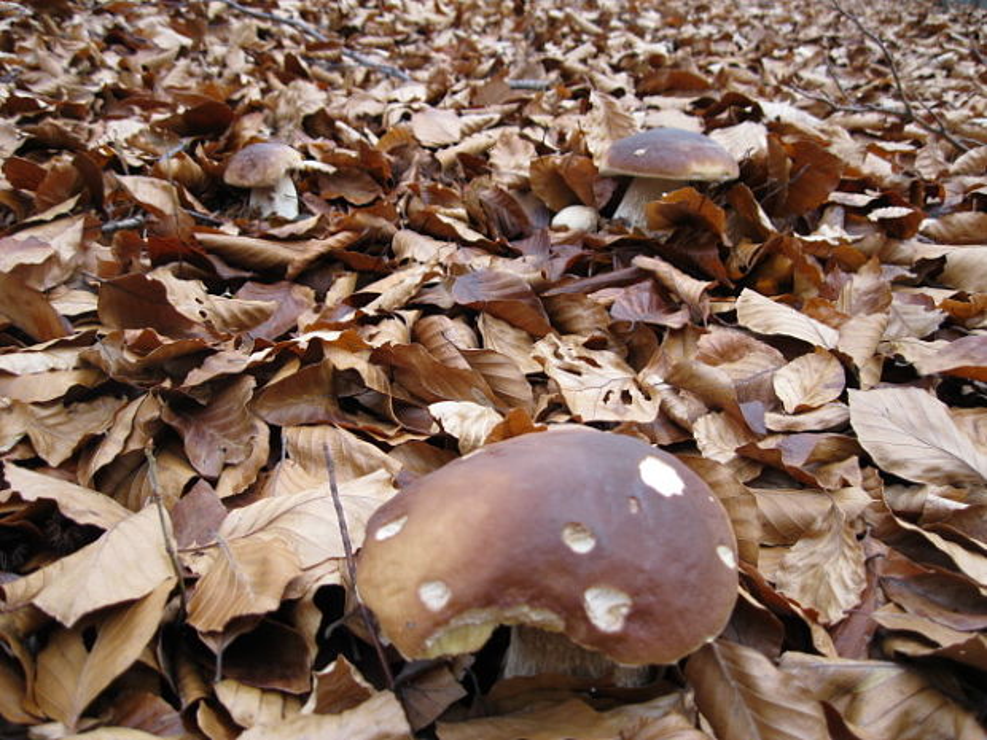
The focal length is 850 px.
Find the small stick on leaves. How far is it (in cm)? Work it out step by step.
Pixel: (352, 567)
Edges: (323, 446), (390, 688)
Size in the image = √((390 − 323)² + (688 − 446)²) = 251 px
True size ≈ 9.9 cm
Depth = focal length × true size ÷ size in the image = 850 × 9.9 ÷ 251 = 33.5 cm
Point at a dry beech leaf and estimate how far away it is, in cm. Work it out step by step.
Pixel: (96, 658)
Edges: (39, 705), (174, 583)
Size in the image = √((174 − 39)² + (705 − 583)²) = 182 px
True size ≈ 6.9 cm
Depth = focal length × true size ÷ size in the image = 850 × 6.9 ÷ 182 = 32.2 cm
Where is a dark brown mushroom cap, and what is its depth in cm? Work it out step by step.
Pixel: (554, 551)
Edges: (360, 554), (736, 548)
Size in the image = √((736 − 360)² + (554 − 548)²) = 376 px
True size ≈ 12.8 cm
Depth = focal length × true size ÷ size in the image = 850 × 12.8 ÷ 376 = 28.9 cm
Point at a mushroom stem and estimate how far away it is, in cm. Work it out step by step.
Pixel: (565, 659)
Edges: (508, 646), (650, 678)
Size in the image = √((650 − 508)² + (678 − 646)²) = 146 px
True size ≈ 5.8 cm
Depth = focal length × true size ÷ size in the image = 850 × 5.8 ÷ 146 = 33.8 cm
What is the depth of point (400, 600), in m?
0.289
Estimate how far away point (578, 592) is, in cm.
28.5
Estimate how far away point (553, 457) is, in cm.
30.8
